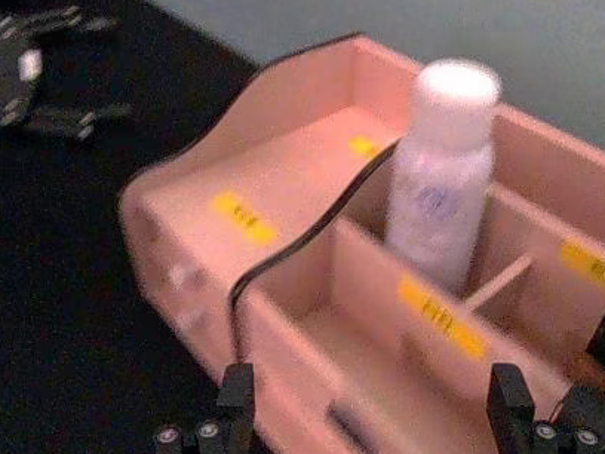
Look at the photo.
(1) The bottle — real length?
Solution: 0.099 meters
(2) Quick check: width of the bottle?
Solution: 0.042 meters
